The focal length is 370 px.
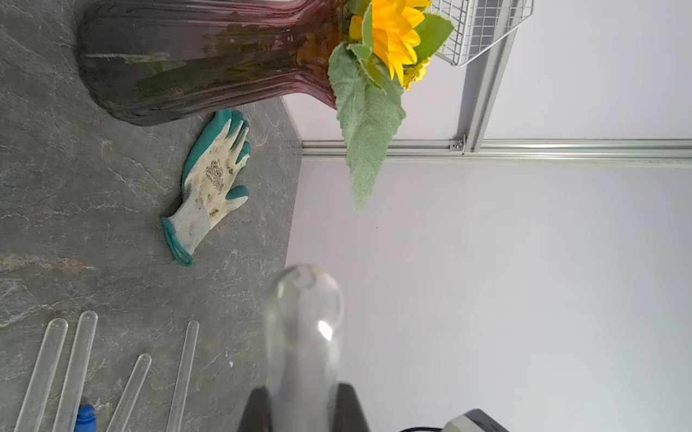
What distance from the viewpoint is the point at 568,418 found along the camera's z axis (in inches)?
27.98

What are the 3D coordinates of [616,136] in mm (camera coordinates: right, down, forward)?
(524, -151, 812)

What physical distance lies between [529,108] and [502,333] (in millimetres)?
404

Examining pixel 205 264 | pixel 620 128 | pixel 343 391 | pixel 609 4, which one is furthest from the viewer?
pixel 620 128

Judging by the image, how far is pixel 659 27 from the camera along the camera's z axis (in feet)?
1.864

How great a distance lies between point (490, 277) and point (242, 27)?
27.33 inches

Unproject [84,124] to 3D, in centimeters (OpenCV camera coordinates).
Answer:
(-21.3, -6.9, 26.6)

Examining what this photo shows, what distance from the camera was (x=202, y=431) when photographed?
19.00 inches

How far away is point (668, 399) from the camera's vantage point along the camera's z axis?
2.335 ft

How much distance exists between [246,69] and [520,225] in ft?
2.346

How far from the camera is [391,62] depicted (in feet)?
0.710

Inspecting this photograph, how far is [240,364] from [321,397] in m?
0.576

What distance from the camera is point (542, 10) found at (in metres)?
0.546

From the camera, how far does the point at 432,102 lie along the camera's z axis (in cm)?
76.0

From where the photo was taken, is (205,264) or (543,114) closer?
(205,264)

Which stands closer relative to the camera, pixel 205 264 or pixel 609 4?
pixel 205 264

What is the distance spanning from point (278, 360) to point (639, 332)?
0.868 metres

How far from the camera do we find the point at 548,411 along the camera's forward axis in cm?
71.3

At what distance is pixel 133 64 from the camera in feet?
0.831

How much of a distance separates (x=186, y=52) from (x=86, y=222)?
154mm

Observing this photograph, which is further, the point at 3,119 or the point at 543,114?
the point at 543,114

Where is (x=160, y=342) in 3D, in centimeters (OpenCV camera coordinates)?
(-20.5, 13.0, 38.0)

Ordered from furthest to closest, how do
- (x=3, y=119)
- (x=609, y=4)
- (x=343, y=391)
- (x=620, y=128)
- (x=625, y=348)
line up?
1. (x=620, y=128)
2. (x=625, y=348)
3. (x=609, y=4)
4. (x=3, y=119)
5. (x=343, y=391)
